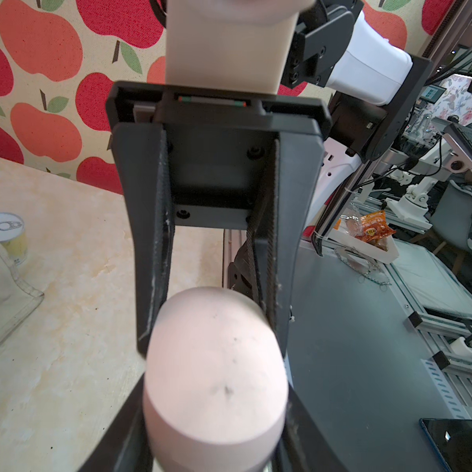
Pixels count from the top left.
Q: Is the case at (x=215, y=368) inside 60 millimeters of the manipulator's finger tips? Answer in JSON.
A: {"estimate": true}
